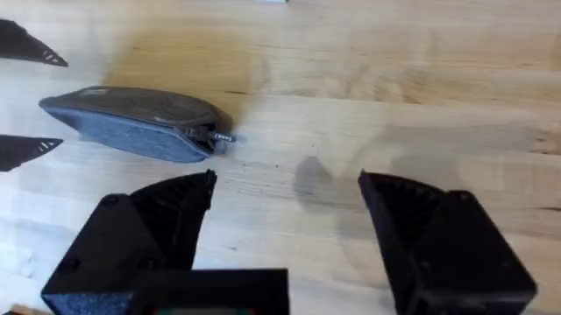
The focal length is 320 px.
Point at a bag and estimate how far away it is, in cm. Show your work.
Position in the image: (131, 122)
Opposite edges: (40, 100), (235, 139)
Apparent span = sqrt((235 - 40)**2 + (139 - 100)**2) = 199 px
Actual span ~ 24.3 cm
Distance from the camera = focal length * actual span / apparent span = 320 * 24.3 / 199 = 39.1 cm
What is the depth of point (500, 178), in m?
0.36
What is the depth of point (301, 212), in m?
0.41
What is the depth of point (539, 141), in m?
0.35
